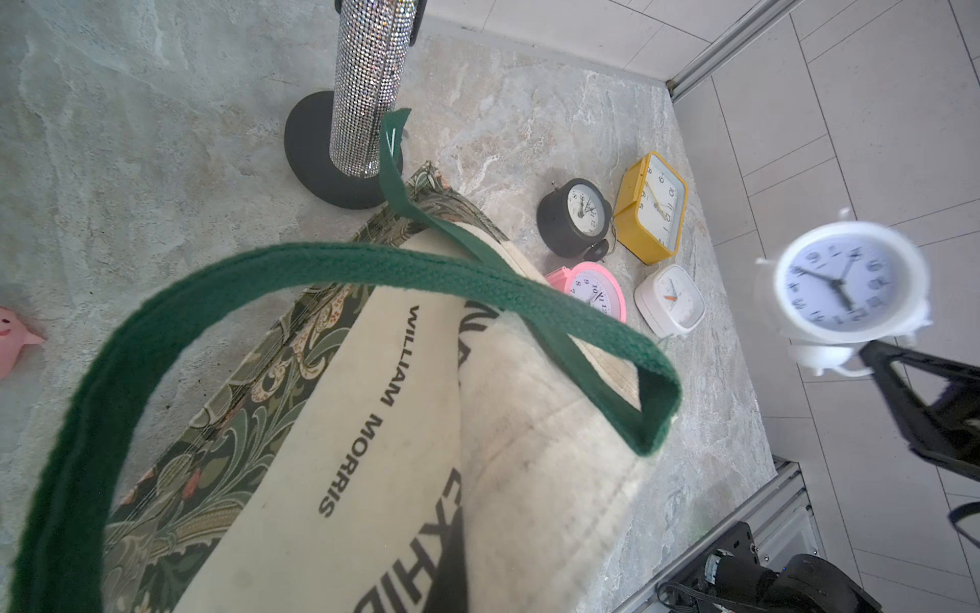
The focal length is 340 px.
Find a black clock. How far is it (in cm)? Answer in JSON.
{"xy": [573, 209], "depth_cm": 43.9}
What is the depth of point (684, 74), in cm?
66.1
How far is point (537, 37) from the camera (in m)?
0.515
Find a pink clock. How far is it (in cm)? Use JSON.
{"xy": [587, 282], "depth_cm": 45.5}
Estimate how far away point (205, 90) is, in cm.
30.0
